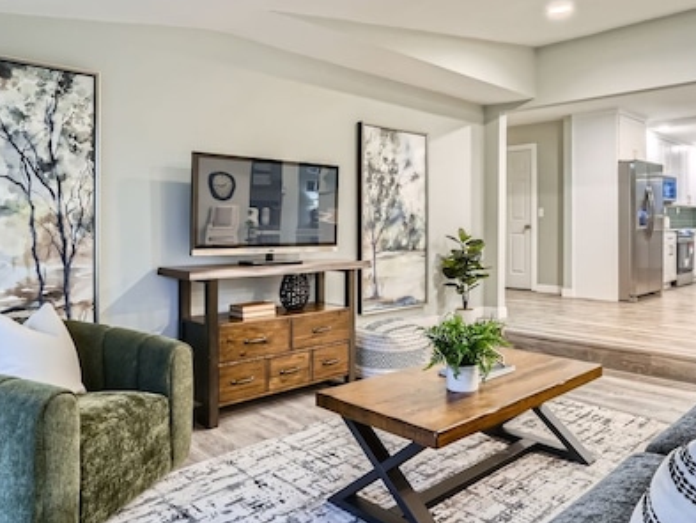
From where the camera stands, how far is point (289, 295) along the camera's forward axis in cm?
387

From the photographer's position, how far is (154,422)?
2.57 m

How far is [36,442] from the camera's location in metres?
1.99

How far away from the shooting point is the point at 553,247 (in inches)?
291

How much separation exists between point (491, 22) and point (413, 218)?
70.3 inches

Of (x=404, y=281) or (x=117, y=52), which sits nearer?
(x=117, y=52)

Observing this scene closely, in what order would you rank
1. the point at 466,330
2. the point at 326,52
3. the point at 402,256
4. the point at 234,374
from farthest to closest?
the point at 402,256 > the point at 326,52 > the point at 234,374 > the point at 466,330

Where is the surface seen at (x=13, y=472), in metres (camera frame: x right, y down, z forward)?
(-1.07, 0.67, 2.00)

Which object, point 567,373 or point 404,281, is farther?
point 404,281

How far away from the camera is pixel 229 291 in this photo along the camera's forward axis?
3.94m

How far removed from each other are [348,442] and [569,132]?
555 centimetres

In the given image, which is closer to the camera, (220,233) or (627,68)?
(220,233)

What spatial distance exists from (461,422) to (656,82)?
376 centimetres

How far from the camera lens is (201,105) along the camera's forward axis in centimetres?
376

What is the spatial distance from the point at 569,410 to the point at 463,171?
2.88 meters

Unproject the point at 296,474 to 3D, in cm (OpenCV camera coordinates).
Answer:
(-23, 97, 271)

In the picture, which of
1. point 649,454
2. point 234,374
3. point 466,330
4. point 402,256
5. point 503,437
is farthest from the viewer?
point 402,256

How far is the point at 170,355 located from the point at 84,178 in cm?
127

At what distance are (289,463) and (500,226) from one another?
3718 millimetres

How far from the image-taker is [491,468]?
8.35ft

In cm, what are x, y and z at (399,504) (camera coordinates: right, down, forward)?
(19, 88, 211)

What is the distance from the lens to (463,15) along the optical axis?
3.85m

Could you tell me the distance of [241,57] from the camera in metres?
3.92
